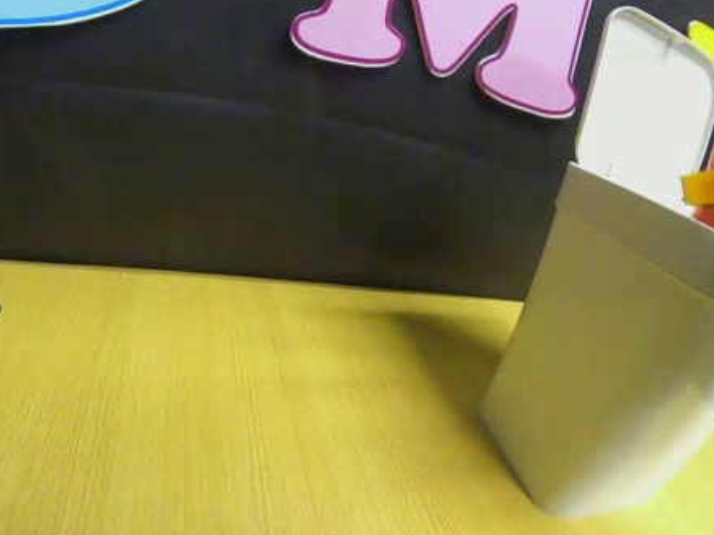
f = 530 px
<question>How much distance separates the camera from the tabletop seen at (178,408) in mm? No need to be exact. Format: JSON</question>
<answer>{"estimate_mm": 399}</answer>
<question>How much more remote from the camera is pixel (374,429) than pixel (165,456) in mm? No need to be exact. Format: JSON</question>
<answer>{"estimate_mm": 105}</answer>
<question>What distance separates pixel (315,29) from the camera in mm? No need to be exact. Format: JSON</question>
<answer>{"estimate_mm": 457}</answer>
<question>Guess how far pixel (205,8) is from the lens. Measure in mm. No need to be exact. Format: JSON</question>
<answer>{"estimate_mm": 414}</answer>
